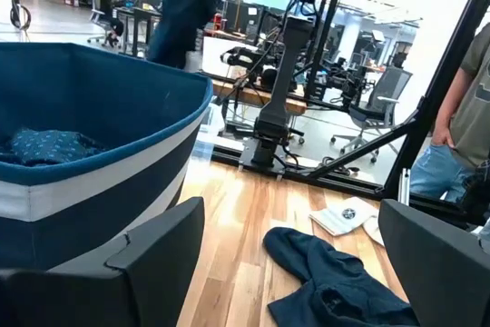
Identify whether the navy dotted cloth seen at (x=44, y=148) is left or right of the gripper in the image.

left

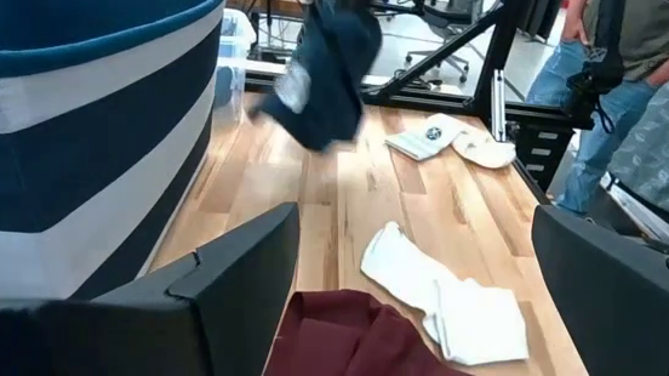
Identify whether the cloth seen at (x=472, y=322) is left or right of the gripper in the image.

right

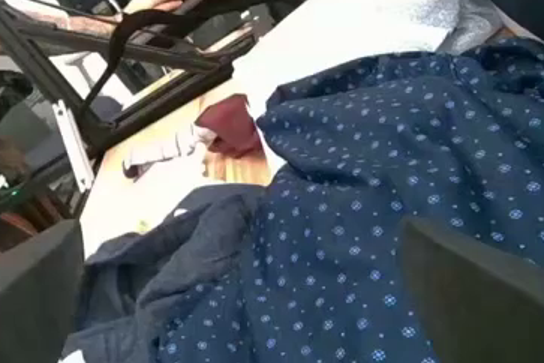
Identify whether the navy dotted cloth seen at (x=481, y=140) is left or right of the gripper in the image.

right

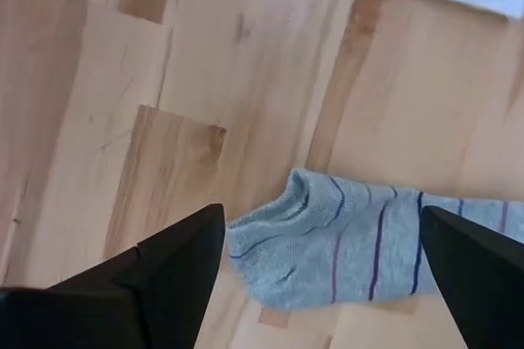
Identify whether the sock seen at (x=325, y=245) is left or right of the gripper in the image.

right

